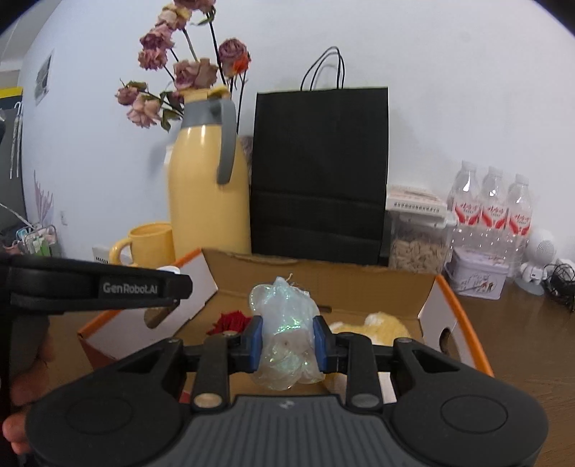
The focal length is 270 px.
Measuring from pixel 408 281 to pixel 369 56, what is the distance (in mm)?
462

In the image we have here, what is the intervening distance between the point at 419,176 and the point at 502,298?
29.1 cm

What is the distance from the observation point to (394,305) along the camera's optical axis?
328 millimetres

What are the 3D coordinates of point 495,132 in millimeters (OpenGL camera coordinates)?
(420, 256, -372)

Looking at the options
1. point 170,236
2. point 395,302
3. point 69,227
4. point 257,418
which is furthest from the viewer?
point 69,227

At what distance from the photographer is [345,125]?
1.314 ft

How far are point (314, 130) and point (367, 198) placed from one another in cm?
15.1

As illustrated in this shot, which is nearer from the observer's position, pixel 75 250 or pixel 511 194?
pixel 511 194

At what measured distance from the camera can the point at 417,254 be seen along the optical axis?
0.407 m

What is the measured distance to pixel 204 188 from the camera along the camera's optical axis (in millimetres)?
378

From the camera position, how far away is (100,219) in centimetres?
95.1

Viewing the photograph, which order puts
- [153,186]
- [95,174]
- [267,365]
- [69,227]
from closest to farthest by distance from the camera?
1. [267,365]
2. [153,186]
3. [95,174]
4. [69,227]

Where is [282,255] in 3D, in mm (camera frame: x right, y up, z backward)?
(-10, 7, -524)

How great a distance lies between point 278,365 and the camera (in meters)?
0.111

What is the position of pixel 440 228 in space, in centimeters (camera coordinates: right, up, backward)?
(23.8, 4.8, -36.8)

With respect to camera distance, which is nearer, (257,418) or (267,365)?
(257,418)

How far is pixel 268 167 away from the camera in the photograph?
485 millimetres

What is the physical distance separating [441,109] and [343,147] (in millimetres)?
241

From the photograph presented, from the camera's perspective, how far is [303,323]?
0.124 m

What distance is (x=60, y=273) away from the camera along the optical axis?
0.251 feet

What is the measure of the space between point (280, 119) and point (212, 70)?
163 millimetres

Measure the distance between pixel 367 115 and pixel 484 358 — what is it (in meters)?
0.380
